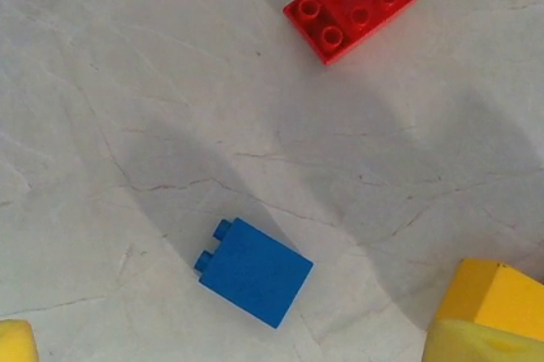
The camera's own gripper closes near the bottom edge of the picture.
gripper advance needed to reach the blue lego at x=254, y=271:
3.9 inches
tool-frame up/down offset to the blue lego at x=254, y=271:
down by 2.4 inches
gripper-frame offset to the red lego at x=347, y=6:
right by 2.1 inches / up by 1.5 inches / forward by 6.3 inches
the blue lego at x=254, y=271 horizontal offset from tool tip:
right by 0.4 inches
